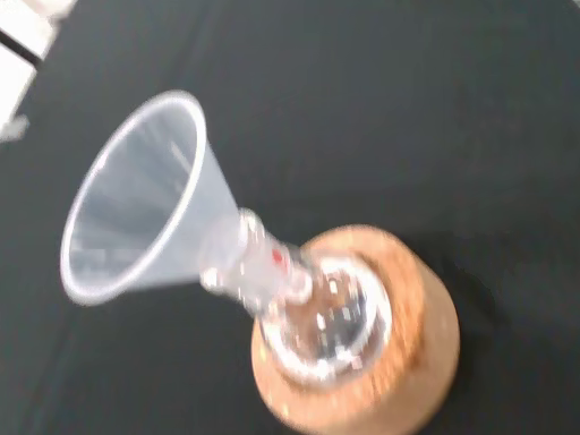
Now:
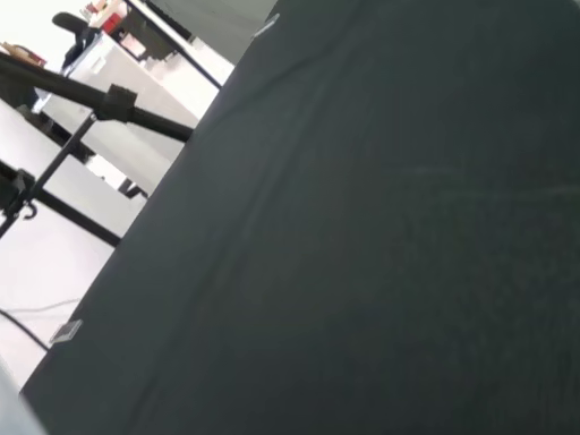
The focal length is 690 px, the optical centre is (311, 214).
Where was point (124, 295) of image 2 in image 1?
[75, 97]
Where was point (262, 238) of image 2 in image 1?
[226, 49]
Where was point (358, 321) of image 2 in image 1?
[336, 120]
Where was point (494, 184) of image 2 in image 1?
[449, 13]
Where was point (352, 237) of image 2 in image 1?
[322, 52]
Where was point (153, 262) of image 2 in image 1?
[102, 67]
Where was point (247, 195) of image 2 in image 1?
[201, 7]
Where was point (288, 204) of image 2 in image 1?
[249, 19]
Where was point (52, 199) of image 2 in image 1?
out of view
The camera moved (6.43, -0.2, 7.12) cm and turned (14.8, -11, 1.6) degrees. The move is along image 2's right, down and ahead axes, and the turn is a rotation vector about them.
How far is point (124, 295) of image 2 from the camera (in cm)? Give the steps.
In image 1: (75, 97)
Lens distortion: small
Without the rotation = (75, 97) rotated by (-14.8, 11, -1.6) degrees = (217, 283)
Shift in x = 217 - 124 = 93 px
Pixels from centre = 217 - 311 = -94 px
Depth = (focal length × move right - pixels from centre × move ahead) / shift = (690 × 6.43 - (-94) × 7.12) / 93 = (4436.7 - (-669.28)) / 93 = 5105.98 / 93 = 54.9 cm
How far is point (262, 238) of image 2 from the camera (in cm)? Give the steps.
In image 1: (226, 49)
Lens distortion: small
Without the rotation = (226, 49) rotated by (-14.8, 11, -1.6) degrees = (358, 232)
Shift in x = 358 - 262 = 96 px
Pixels from centre = 358 - 311 = 47 px
Depth = (focal length × move right - pixels from centre × move ahead) / shift = (690 × 6.43 - 47 × 7.12) / 96 = (4436.7 - 334.64) / 96 = 4102.06 / 96 = 42.7 cm
